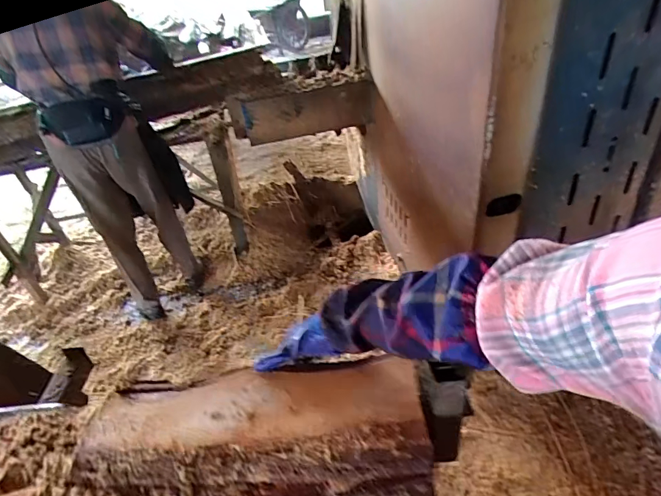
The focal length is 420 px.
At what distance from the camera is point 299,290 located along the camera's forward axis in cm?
208.3

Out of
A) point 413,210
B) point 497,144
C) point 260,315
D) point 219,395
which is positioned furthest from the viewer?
point 260,315

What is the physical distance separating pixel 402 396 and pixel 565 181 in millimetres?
804

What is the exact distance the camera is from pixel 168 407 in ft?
1.82

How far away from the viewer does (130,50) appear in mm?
1809

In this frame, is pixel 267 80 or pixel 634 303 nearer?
pixel 634 303

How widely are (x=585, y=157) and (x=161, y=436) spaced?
1075mm

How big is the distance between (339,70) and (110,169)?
1.14 m

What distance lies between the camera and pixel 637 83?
3.014 ft

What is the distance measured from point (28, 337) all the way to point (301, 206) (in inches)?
62.08

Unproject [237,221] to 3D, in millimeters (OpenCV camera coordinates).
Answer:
(-523, -149, 2356)

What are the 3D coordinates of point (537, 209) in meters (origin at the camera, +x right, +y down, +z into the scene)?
(0.556, -0.102, 1.121)

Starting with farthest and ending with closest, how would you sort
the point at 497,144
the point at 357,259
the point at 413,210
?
1. the point at 357,259
2. the point at 413,210
3. the point at 497,144

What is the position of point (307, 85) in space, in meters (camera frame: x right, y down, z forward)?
(-0.109, -0.785, 2.021)

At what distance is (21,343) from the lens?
82.45 inches

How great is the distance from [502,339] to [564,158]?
0.85 meters

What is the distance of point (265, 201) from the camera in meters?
2.41

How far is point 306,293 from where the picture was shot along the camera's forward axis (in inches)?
81.42

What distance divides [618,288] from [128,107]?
5.840ft

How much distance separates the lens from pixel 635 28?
0.83m

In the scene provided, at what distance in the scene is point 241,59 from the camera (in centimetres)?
201.9

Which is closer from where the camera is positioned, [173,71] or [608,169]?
[608,169]

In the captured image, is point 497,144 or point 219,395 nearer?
point 219,395
